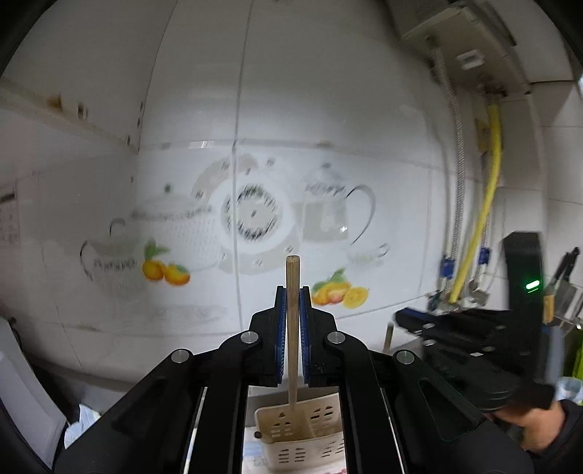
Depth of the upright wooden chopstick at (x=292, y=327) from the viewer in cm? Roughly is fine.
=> 12 centimeters
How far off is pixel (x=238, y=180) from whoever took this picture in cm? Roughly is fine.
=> 26 centimeters
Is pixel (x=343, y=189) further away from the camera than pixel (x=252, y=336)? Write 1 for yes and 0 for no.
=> 1
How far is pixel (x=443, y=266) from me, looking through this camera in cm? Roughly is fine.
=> 37 centimeters
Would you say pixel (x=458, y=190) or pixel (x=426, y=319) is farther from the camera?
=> pixel (x=458, y=190)
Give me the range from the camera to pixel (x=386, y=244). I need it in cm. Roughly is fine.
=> 34 centimeters
